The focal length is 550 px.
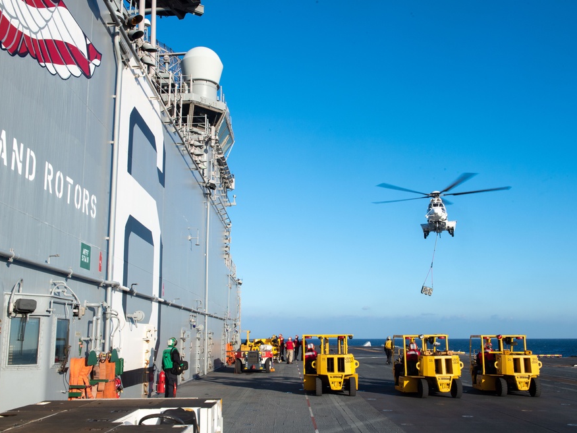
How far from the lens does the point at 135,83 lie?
16.0 meters

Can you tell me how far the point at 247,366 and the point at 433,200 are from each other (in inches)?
629

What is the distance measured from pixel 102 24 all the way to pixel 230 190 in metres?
25.9

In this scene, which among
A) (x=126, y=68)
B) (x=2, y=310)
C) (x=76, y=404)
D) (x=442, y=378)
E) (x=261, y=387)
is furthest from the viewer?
(x=261, y=387)

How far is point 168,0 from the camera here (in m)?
27.4

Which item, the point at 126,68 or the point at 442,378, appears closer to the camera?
the point at 126,68

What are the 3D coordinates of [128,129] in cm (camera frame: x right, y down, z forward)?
(-440, -239, 1518)

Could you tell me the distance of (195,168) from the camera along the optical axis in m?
26.1

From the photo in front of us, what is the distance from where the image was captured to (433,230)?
1389 inches

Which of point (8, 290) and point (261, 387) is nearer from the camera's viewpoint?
point (8, 290)

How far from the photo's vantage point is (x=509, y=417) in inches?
557

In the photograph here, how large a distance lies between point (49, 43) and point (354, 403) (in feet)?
42.8

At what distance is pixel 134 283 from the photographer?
15698 mm

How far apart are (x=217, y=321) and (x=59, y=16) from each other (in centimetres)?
2437

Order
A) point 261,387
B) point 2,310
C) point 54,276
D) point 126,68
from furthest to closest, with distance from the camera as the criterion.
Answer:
1. point 261,387
2. point 126,68
3. point 54,276
4. point 2,310

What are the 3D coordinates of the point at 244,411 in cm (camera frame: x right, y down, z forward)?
(-119, 527, 1491)

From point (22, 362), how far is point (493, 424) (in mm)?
10319

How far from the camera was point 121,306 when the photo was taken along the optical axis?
1446 centimetres

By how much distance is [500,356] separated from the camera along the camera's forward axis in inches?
761

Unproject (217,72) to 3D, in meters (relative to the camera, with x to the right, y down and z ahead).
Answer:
(-4.03, -8.12, 31.03)

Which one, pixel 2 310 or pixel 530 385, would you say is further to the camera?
pixel 530 385

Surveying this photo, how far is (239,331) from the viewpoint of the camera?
48.6 m

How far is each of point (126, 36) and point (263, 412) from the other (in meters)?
10.7
